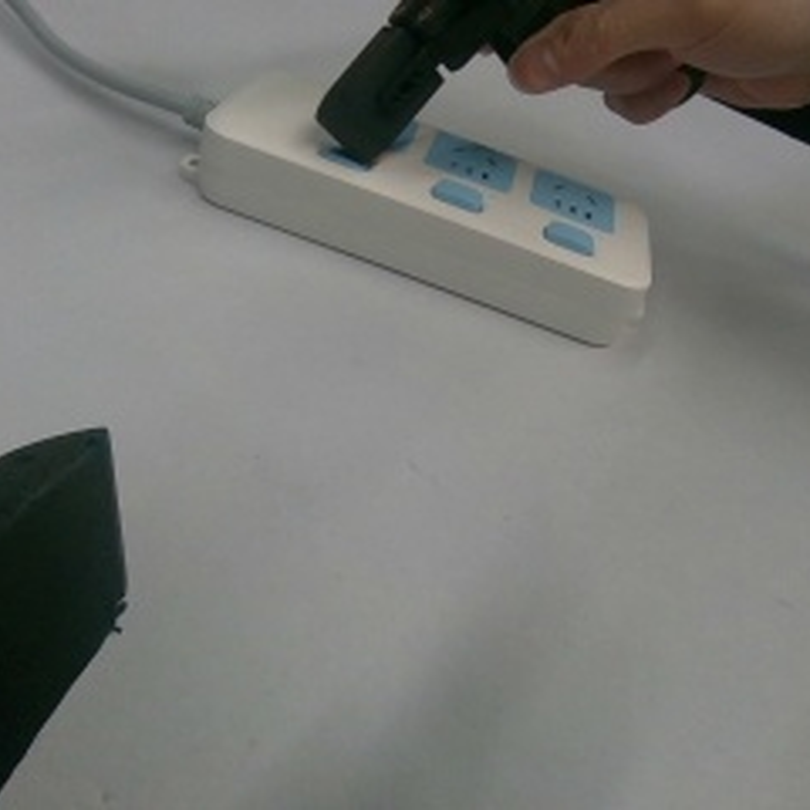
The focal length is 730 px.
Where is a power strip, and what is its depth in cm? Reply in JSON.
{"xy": [453, 214], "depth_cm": 25.0}
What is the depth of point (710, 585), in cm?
20.0
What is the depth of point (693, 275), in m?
0.329
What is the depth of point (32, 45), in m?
0.318
